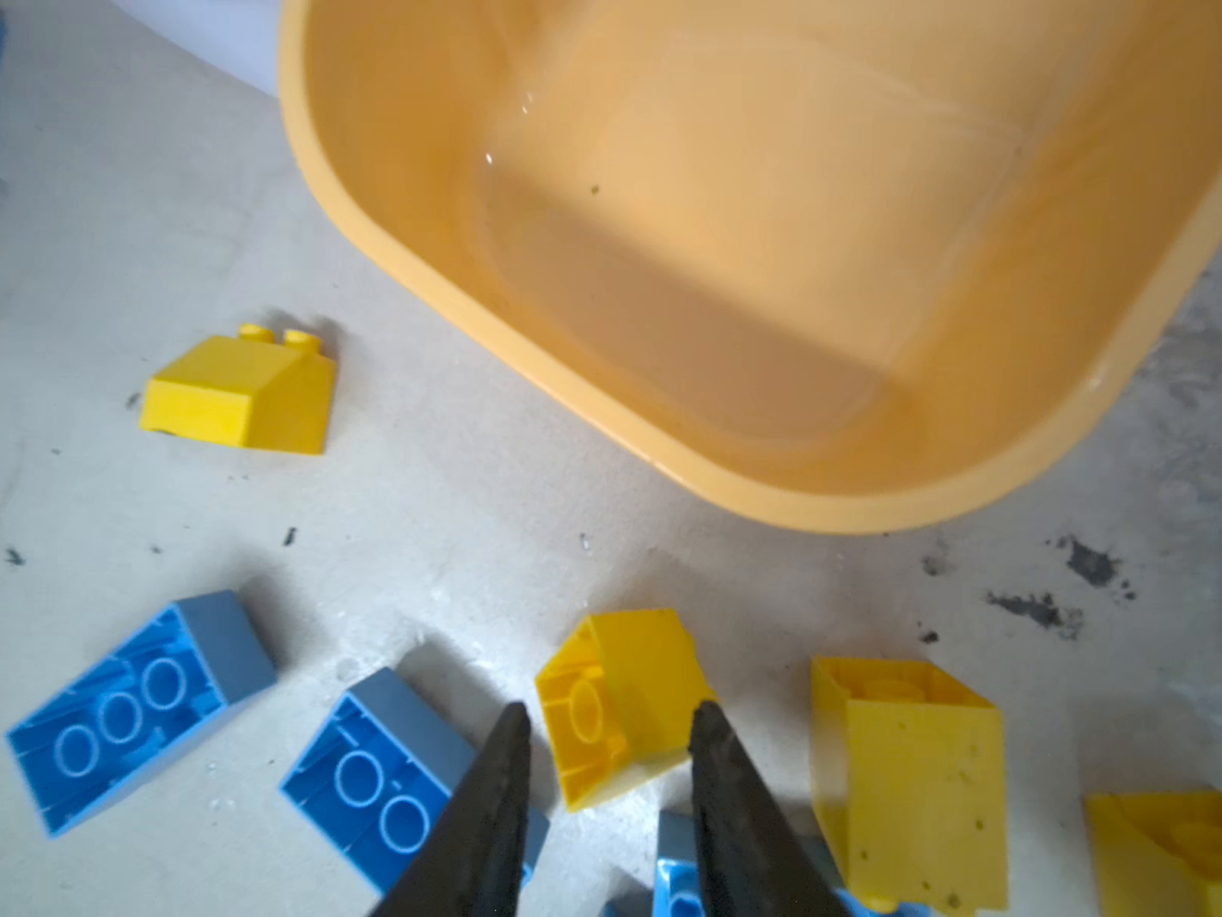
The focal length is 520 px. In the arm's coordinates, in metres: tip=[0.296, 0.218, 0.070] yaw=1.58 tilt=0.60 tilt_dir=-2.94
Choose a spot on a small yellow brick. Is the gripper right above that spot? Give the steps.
Small yellow brick: pixel (625, 690)
Where the gripper would land: (612, 725)
Error right in the image ≈ 0.002 m
Error up in the image ≈ 0.006 m
Image right, in the arm's axes = (cos(yaw), sin(yaw)) = (cos(1.58), sin(1.58)) = (-0.009, 1.000)
Image up, in the arm's axes = (-sin(yaw), cos(yaw)) = (-1.000, -0.009)
Move = error right × image right + error up × image up = 0.002 × (-0.009, 1.000) + 0.006 × (-1.000, -0.009) = (-0.006, 0.002) m
New position = tip + move = (0.296, 0.218) + (-0.006, 0.002) = (0.290, 0.220) m
Length of the move = √((-0.006)² + 0.002²) = 0.006 m
Lined up (within 0.02 m)? 0.006 < 0.02, so yes
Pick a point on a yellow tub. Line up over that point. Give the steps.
Yellow tub: pixel (760, 501)
Where the gripper would land: (612, 725)
Error right in the image ≈ 0.026 m
Error up in the image ≈ 0.042 m
Image right, in the arm's axes = (cos(yaw), sin(yaw)) = (cos(1.58), sin(1.58)) = (-0.009, 1.000)
Image up, in the arm's axes = (-sin(yaw), cos(yaw)) = (-1.000, -0.009)
Move = error right × image right + error up × image up = 0.026 × (-0.009, 1.000) + 0.042 × (-1.000, -0.009) = (-0.042, 0.026) m
New position = tip + move = (0.296, 0.218) + (-0.042, 0.026) = (0.254, 0.244) m
Length of the move = √((-0.042)² + 0.026²) = 0.049 m
Lined up already (within 0.02 m)? 0.049 ≥ 0.02, so no
